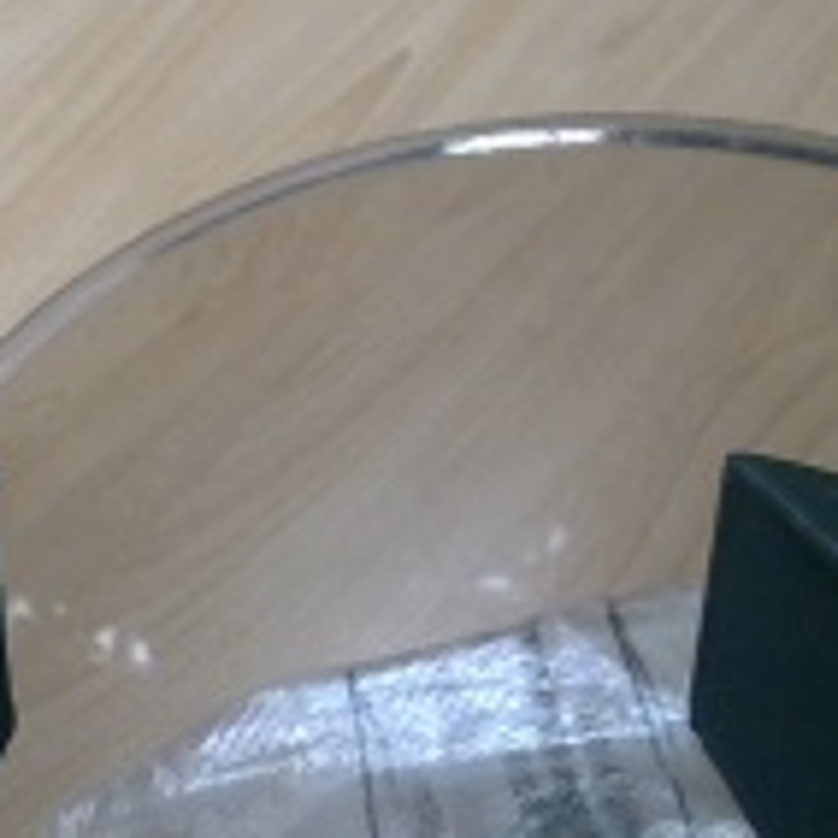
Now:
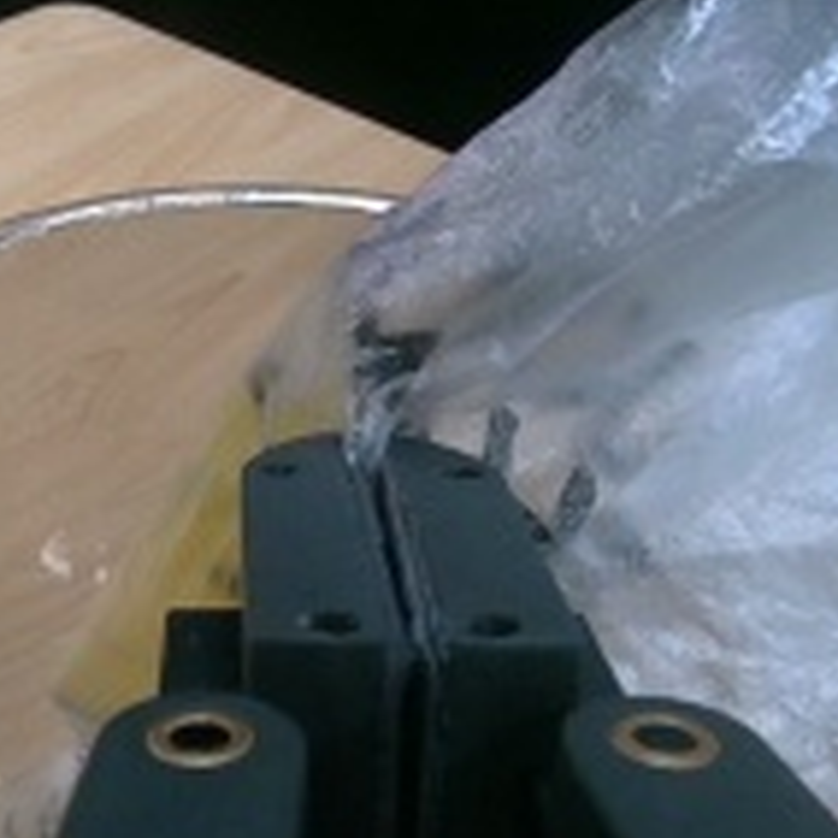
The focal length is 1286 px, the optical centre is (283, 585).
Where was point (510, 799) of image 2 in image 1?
on the gripper
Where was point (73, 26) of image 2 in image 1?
out of view
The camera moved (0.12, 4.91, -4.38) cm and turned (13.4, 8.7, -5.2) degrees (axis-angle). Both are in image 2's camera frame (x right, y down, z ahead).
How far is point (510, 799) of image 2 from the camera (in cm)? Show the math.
In image 1: it moves with the camera, so can't triangulate
Estimated depth ~ 8.6 cm
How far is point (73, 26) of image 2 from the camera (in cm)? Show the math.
In image 1: out of view, so can't triangulate
Estimated depth ~ 62.7 cm
